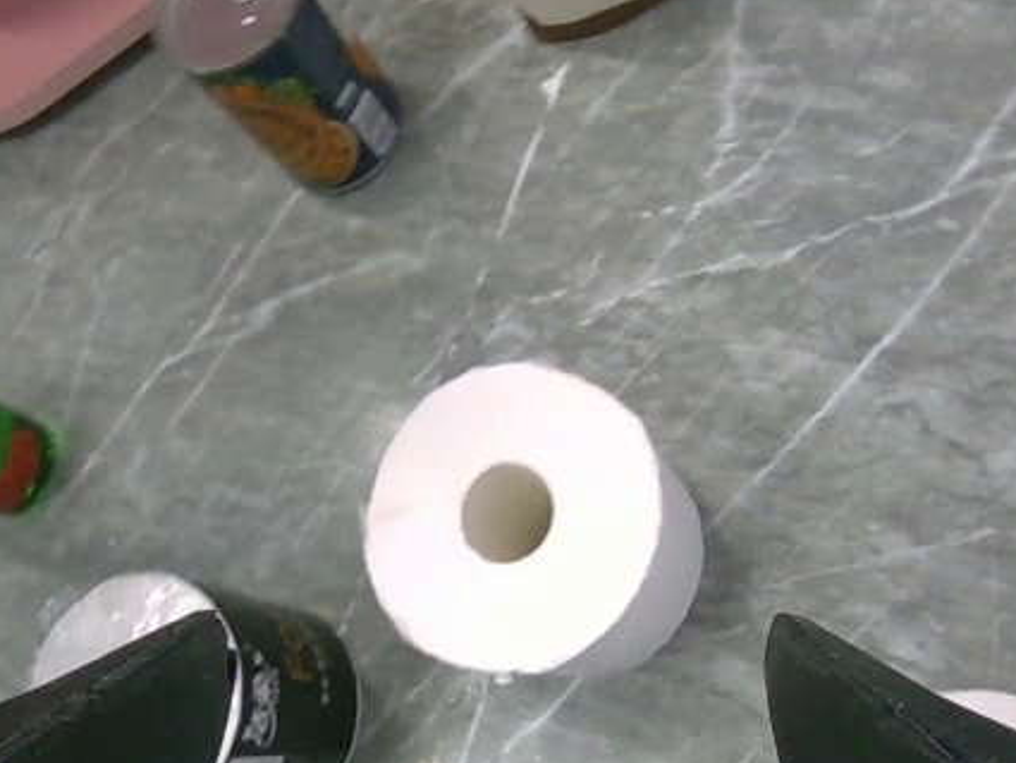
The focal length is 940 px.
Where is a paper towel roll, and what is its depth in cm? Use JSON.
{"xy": [534, 532], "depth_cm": 33.8}
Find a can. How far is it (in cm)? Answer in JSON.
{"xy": [247, 25], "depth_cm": 39.9}
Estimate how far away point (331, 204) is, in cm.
50.0
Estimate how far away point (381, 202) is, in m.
0.490
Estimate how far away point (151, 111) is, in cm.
55.0
